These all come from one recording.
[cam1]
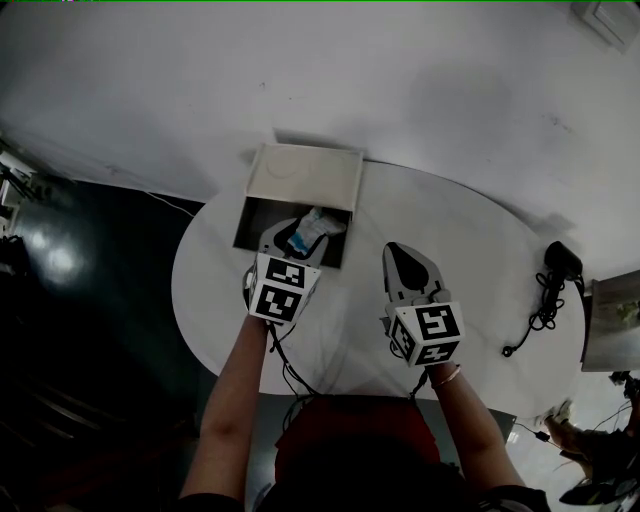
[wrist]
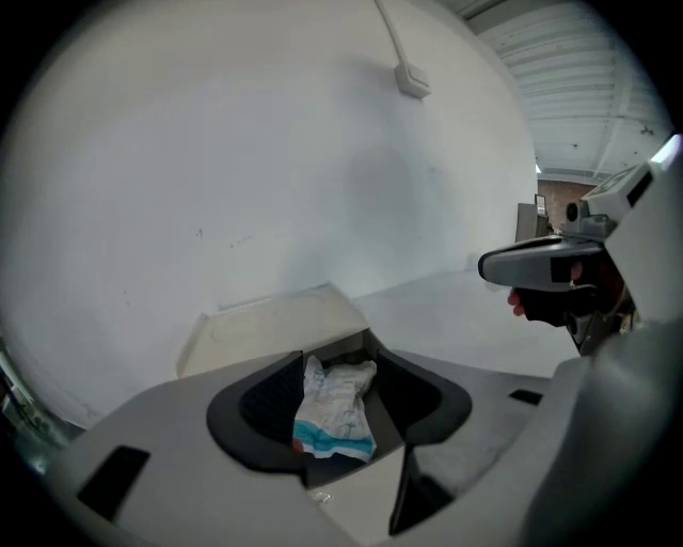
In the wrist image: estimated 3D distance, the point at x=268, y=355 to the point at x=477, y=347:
12.7 inches
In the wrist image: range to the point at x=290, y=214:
11.5 inches
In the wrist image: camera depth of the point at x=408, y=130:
12.5 inches
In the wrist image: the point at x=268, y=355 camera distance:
6.6 inches
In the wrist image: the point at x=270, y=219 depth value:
11.0 inches
